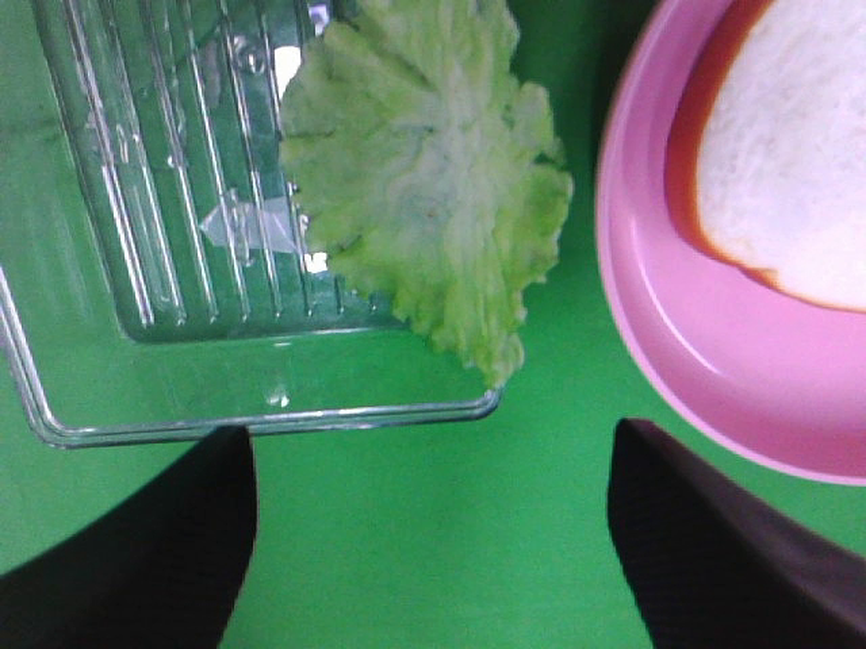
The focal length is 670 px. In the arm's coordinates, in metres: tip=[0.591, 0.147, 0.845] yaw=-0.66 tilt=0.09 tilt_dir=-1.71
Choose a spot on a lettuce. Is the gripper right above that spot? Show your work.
Lettuce: at (422, 156)
Going straight down, the gripper lands at: (411, 261)
Offset right in the image ~ 0.002 m
Offset up in the image ~ 0.035 m
Image right, in the arm's axes = (cos(yaw), sin(yaw)) = (cos(-0.66), sin(-0.66)) = (0.790, -0.613)
Image up, in the arm's axes = (-sin(yaw), cos(yaw)) = (0.613, 0.790)
Move = offset right * image right + offset up * image up = 0.002 * (0.790, -0.613) + 0.035 * (0.613, 0.790) = (0.023, 0.026) m
Goal = tip + move = (0.591, 0.147) + (0.023, 0.026) = (0.614, 0.173) m
Distance to move = sqrt(0.023**2 + 0.026**2) = 0.035 m
Lined up (within 0.02 m)? 0.035 >= 0.02, so no
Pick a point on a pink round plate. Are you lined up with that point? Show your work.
Pink round plate: at (762, 368)
Going straight down, the gripper lands at: (411, 261)
Offset right in the image ~ 0.121 m
Offset up in the image ~ -0.040 m
Image right, in the arm's axes = (cos(yaw), sin(yaw)) = (cos(-0.66), sin(-0.66)) = (0.790, -0.613)
Image up, in the arm's axes = (-sin(yaw), cos(yaw)) = (0.613, 0.790)
Move = offset right * image right + offset up * image up = 0.121 * (0.790, -0.613) + (-0.040) * (0.613, 0.790) = (0.071, -0.106) m
Goal = tip + move = (0.591, 0.147) + (0.071, -0.106) = (0.662, 0.041) m
Distance to move = sqrt(0.071**2 + (-0.106)**2) = 0.128 m
Lined up (within 0.02 m)? 0.128 >= 0.02, so no
